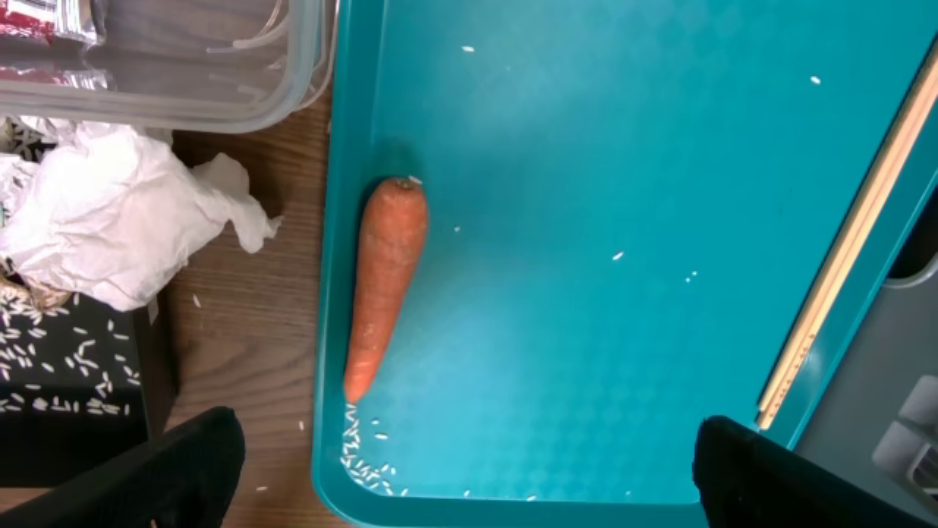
How much left-right adjustment before the fingers are lined up with the tapered carrot?
1. left 39 mm 2. right 39 mm
-> 1
How far to go forward till I'm level with the tapered carrot?
1. 125 mm 2. 215 mm
-> 1
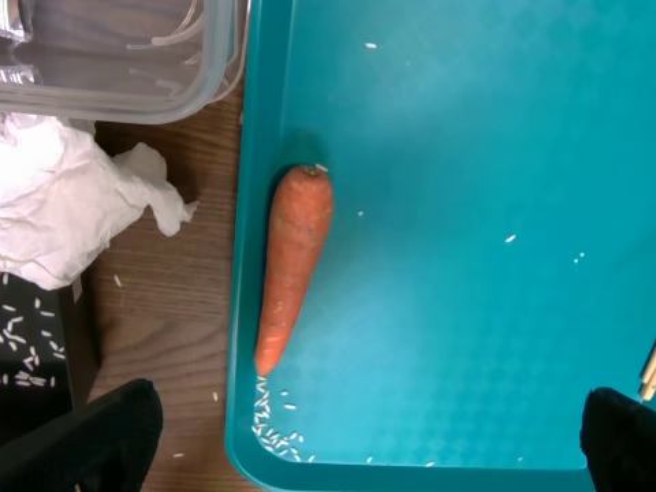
How much left-right adjustment before the fingers are lined up with the orange carrot?
1. right 39 mm 2. left 39 mm
-> 2
How far to go forward till I'm level with the crumpled napkin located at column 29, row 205?
1. 179 mm 2. 83 mm
-> 2
